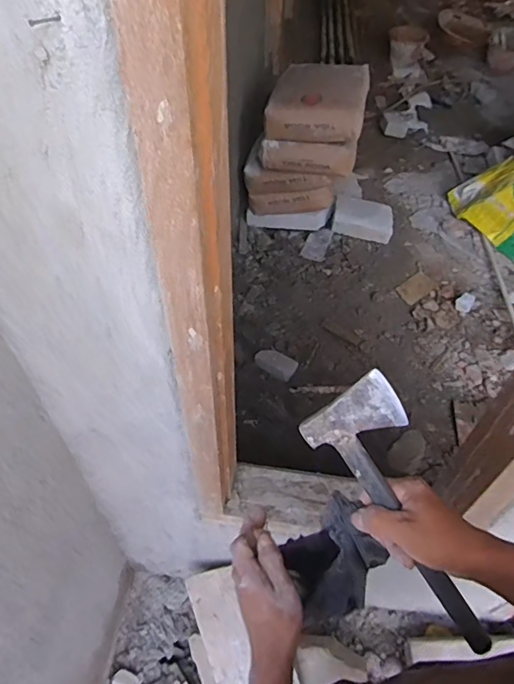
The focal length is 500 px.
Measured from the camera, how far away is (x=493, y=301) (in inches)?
77.23

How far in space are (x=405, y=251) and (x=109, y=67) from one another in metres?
1.963

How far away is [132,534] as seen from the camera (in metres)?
1.082

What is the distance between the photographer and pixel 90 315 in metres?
0.538

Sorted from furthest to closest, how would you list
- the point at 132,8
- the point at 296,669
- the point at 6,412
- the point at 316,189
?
the point at 316,189 → the point at 296,669 → the point at 6,412 → the point at 132,8

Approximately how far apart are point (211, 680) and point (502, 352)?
55.29 inches

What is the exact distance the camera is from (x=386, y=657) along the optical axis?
3.972ft

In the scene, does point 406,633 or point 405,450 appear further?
point 405,450

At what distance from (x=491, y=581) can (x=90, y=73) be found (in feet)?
1.681

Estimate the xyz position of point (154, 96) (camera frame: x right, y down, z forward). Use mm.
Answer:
(-72, -171, 345)

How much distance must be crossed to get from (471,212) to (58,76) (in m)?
2.235

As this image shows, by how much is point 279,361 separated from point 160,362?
1.168 meters

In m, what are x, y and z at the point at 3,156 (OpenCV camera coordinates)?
(-0.204, -0.150, 0.399)

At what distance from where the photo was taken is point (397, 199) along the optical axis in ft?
7.893

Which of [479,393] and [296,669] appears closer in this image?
[296,669]

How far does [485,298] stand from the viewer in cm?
197.3

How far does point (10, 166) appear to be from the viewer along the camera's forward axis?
40.5 centimetres

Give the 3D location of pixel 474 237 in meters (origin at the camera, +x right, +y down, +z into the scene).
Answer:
(0.975, -0.471, 2.228)

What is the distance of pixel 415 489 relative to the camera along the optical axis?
1.484 feet

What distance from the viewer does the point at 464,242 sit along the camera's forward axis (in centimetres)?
221.3

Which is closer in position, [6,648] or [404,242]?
[6,648]

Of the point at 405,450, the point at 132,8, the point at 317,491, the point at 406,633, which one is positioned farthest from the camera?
the point at 405,450

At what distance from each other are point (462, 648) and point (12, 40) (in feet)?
4.689
